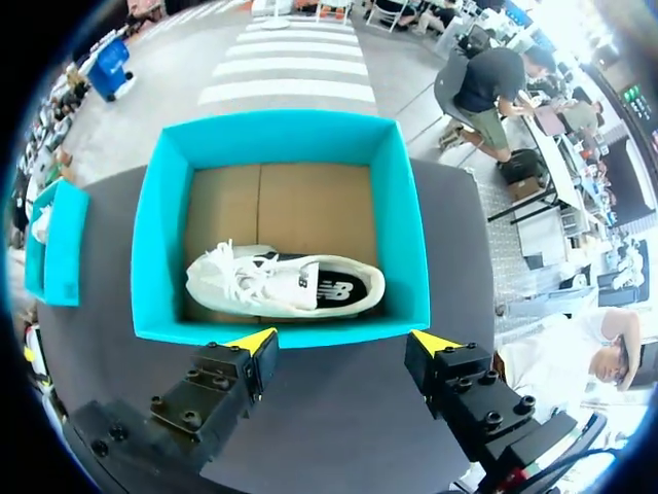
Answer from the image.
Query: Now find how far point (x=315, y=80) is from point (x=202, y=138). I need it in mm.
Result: Around 1705 mm, point to point.
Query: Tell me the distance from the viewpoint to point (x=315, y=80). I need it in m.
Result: Around 1.391 m.
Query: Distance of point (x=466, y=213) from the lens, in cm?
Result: Looks like 45.9 cm.
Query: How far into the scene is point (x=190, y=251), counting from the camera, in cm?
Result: I'd estimate 31.4 cm.
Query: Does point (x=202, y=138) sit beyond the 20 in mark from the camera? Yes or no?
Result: No
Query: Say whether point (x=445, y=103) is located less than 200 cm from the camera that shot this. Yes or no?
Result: Yes
